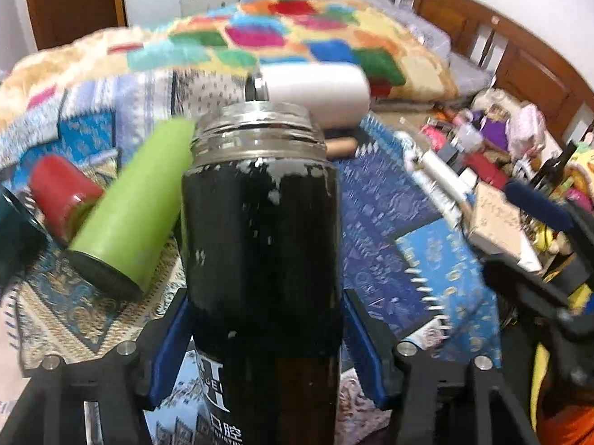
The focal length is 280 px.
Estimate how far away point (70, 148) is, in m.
0.40
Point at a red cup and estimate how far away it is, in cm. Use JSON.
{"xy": [65, 196], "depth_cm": 18.8}
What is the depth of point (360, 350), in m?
0.09
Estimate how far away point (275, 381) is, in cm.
8.2
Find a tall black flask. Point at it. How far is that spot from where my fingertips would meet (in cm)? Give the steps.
Where the fingertips would meet: at (267, 295), depth ≈ 13.1 cm
Tall black flask: at (261, 214), depth ≈ 8.2 cm
Forward = object depth - fingertip depth = 8.2 - 13.1 = -4.9 cm
Right of the fingertips ≈ -0.2 cm
Down from the fingertips ≈ -3.7 cm
Straight-line distance = sqrt(forward^2 + right^2 + down^2) = sqrt((-4.9)^2 + (-0.2)^2 + (-3.7)^2) = 6.1 cm
